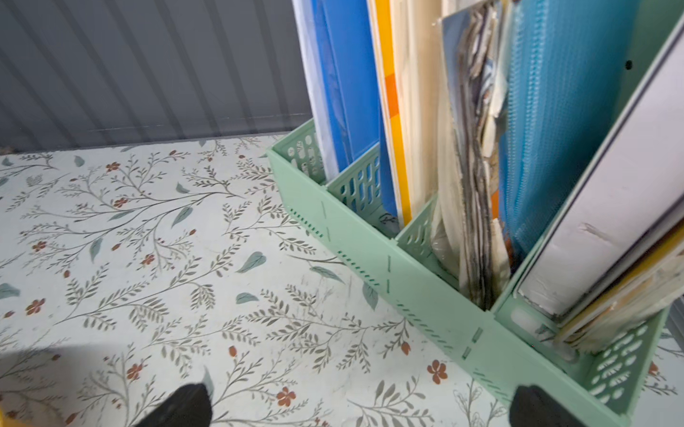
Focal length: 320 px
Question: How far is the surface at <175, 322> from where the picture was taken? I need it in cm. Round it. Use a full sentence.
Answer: The surface at <175, 322> is at a depth of 33 centimetres.

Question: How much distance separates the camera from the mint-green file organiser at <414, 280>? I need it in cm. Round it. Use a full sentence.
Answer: The range from the camera to the mint-green file organiser at <414, 280> is 25 centimetres.

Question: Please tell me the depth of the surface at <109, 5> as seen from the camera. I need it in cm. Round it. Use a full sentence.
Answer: The camera is separated from the surface at <109, 5> by 40 centimetres.

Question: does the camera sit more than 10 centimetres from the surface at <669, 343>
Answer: Yes

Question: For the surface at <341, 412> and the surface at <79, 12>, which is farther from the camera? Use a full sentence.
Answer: Given the surface at <341, 412> and the surface at <79, 12>, the farther one from the lens is the surface at <79, 12>.

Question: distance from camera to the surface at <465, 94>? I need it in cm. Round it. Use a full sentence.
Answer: The surface at <465, 94> sits 17 centimetres from the camera.

